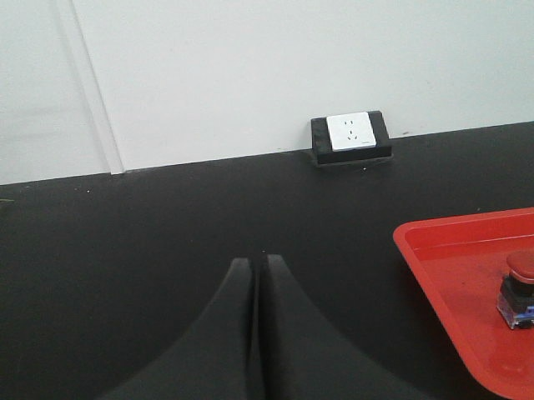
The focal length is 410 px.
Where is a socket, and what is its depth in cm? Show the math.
Location: (349, 129)
Edge pixels: (329, 134), (372, 129)
Span in pixels = sqrt((372 - 329)**2 + (134 - 129)**2) = 43 px
True span ~ 8.5 cm
Depth = focal length * true span / span in pixels = 410 * 8.5 / 43 = 81.0 cm
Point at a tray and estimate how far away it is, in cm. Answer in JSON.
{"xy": [455, 254], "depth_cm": 53.1}
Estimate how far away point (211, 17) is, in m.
0.777
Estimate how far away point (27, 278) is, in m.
0.601
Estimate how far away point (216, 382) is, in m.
0.061
